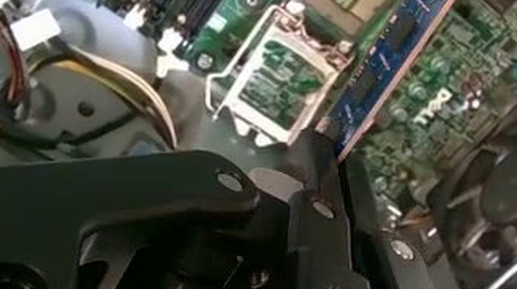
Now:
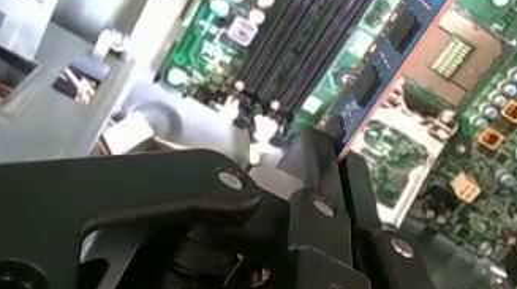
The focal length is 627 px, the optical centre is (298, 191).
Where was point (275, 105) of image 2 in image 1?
[182, 18]
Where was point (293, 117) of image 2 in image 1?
[198, 33]
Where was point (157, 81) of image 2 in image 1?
out of view
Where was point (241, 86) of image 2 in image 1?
out of view
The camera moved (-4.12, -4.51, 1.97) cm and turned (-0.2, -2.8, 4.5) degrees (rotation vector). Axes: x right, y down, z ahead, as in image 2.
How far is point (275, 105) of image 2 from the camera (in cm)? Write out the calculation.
Match in image 1: (182, 18)
Lens distortion: small
With the camera's turn undone = (182, 18) rotated by (0.2, 2.8, -4.5) degrees = (200, 25)
Shift in y = 25 - 105 = -80 px
Pixels from centre = 25 - 191 = -166 px
Depth = (focal length * move down - pixels from centre * move ahead) / shift = (627 * (-4.51) - (-166) * 1.97) / (-80) = (-2827.77 - (-327.02)) / (-80) = -2500.75 / (-80) = 31.3 cm
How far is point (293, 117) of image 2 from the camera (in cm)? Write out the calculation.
Match in image 1: (198, 33)
Lens distortion: small
With the camera's turn undone = (198, 33) rotated by (0.2, 2.8, -4.5) degrees = (217, 39)
Shift in y = 39 - 117 = -78 px
Pixels from centre = 39 - 191 = -152 px
Depth = (focal length * move down - pixels from centre * move ahead) / shift = (627 * (-4.51) - (-152) * 1.97) / (-78) = (-2827.77 - (-299.44)) / (-78) = -2528.33 / (-78) = 32.4 cm
